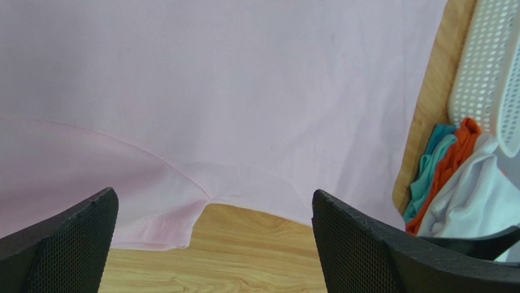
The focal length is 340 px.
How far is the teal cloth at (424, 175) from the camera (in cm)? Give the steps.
True span ≈ 18.4 cm
Endpoints: (404, 217), (449, 125)
Span in the image = sqrt((449 - 404)^2 + (217 - 125)^2) = 102 px
Distance = focal length * true span / span in the image = 340 * 18.4 / 102 = 61.3 cm
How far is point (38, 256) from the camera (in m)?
0.083
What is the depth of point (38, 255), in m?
0.083
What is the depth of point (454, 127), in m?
0.604
